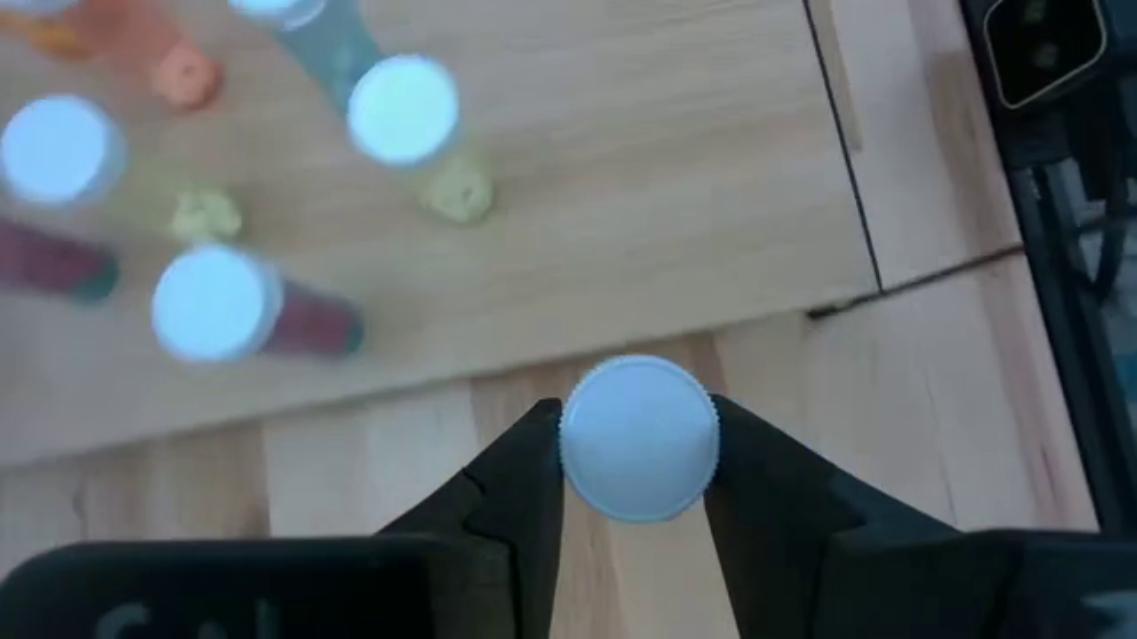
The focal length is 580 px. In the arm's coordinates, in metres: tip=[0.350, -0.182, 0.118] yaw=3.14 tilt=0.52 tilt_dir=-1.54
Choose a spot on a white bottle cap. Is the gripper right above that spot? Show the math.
White bottle cap: pixel (642, 416)
Spot straight below the gripper: (626, 425)
Offset right in the picture: about 0.001 m
Offset up in the picture: about 0.002 m
Picture right, in the arm's axes = (cos(yaw), sin(yaw)) = (cos(3.14), sin(3.14)) = (-1.000, 0.002)
Picture up, in the arm's axes = (-sin(yaw), cos(yaw)) = (-0.002, -1.000)
Move = offset right * picture right + offset up * picture up = 0.001 * (-1.000, 0.002) + 0.002 * (-0.002, -1.000) = (-0.001, -0.002) m
New position = tip + move = (0.350, -0.182) + (-0.001, -0.002) = (0.349, -0.184) m
Length of the move = sqrt((-0.001)^2 + (-0.002)^2) = 0.002 m
Lined up (within 0.02 m)? 0.002 < 0.02, so yes
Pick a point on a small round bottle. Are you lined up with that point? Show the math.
Small round bottle: pixel (404, 116)
Spot straight below the gripper: (626, 425)
Offset right in the picture: about -0.050 m
Offset up in the picture: about 0.071 m
Picture right, in the arm's axes = (cos(yaw), sin(yaw)) = (cos(3.14), sin(3.14)) = (-1.000, 0.002)
Picture up, in the arm's axes = (-sin(yaw), cos(yaw)) = (-0.002, -1.000)
Move = offset right * picture right + offset up * picture up = -0.050 * (-1.000, 0.002) + 0.071 * (-0.002, -1.000) = (0.050, -0.071) m
New position = tip + move = (0.350, -0.182) + (0.050, -0.071) = (0.400, -0.253) m
Length of the move = sqrt(0.050^2 + (-0.071)^2) = 0.087 m
Lined up (within 0.02 m)? 0.087 >= 0.02, so no
